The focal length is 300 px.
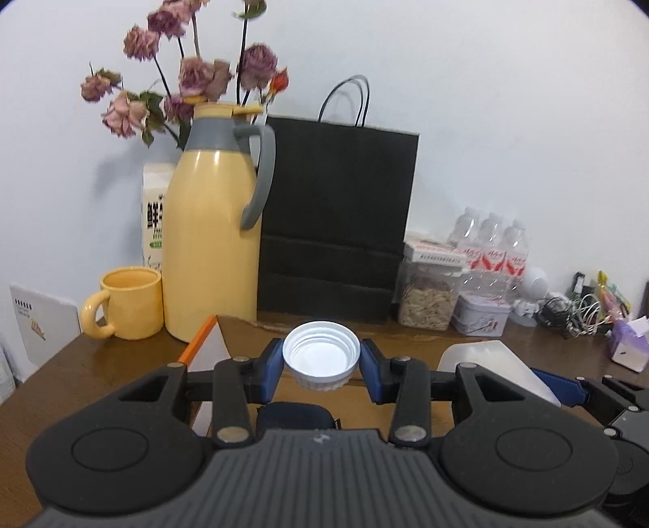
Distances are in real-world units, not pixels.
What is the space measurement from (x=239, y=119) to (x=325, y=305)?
324 millimetres

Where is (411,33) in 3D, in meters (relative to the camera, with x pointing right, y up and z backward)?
(0.186, 0.496, -0.469)

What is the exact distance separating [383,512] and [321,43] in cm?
66.8

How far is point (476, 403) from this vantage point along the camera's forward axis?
0.070 metres

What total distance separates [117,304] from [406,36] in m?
0.703

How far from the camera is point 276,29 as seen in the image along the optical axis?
47.3 cm

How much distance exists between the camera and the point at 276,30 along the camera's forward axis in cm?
47.4

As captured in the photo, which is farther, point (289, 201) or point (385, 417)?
point (289, 201)

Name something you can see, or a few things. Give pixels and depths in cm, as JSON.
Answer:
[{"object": "white lid", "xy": [321, 356], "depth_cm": 14.5}, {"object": "bench", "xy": [102, 366], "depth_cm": 28.3}]

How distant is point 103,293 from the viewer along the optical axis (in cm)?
31.5

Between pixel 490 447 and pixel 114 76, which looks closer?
pixel 490 447

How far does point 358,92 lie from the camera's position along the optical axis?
1.694 feet

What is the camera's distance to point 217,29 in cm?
46.8

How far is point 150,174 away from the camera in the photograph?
0.406 metres

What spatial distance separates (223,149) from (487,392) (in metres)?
0.359

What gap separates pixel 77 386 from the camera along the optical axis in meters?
0.237

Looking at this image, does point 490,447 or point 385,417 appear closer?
point 490,447

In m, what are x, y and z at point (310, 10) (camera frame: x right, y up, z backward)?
(-0.024, 0.542, -0.458)
